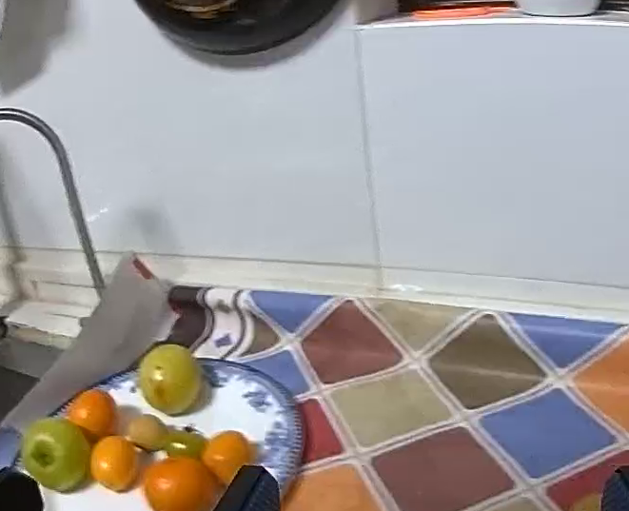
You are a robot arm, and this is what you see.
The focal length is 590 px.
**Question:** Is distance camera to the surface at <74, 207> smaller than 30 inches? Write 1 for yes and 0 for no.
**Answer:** 1

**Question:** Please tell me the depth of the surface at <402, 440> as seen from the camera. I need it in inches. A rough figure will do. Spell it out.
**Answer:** Fourteen inches

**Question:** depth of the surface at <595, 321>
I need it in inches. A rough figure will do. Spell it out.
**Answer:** Fourteen inches

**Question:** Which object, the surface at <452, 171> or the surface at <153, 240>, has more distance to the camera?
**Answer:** The surface at <153, 240>

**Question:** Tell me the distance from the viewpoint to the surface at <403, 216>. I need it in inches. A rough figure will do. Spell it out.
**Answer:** Seventeen inches

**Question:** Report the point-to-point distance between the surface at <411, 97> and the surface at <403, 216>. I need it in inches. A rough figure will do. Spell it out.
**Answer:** Four inches

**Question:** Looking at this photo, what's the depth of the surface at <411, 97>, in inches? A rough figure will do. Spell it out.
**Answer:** Fifteen inches

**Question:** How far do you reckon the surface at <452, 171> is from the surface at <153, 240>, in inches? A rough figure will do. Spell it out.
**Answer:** Twelve inches

